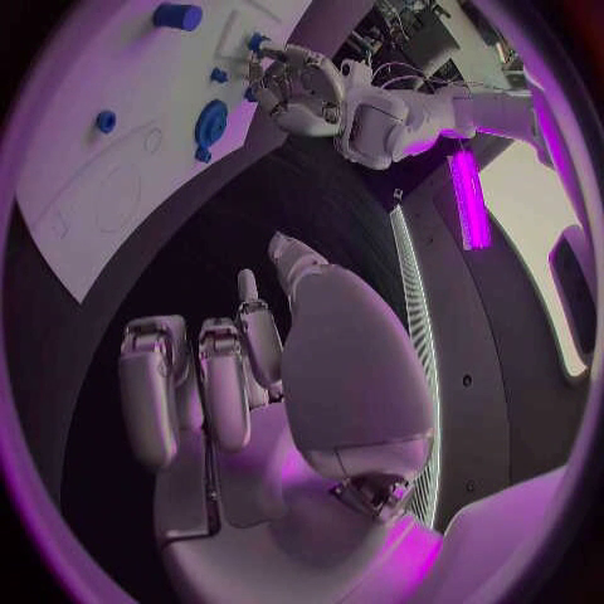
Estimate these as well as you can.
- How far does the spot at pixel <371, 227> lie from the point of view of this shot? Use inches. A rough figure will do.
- The depth of the spot at pixel <371, 227> is 73 inches.
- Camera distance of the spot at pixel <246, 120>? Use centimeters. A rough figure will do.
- The spot at pixel <246, 120> sits 27 centimeters from the camera.
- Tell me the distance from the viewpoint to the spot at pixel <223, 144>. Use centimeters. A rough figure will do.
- The depth of the spot at pixel <223, 144> is 26 centimeters.
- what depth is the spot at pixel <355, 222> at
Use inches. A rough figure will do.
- The spot at pixel <355, 222> lies at roughly 63 inches from the camera.
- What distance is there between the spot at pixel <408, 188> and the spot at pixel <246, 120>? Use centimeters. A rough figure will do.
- The 3D distance between the spot at pixel <408, 188> and the spot at pixel <246, 120> comes to 321 centimeters.
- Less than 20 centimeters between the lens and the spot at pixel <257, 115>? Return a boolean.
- false
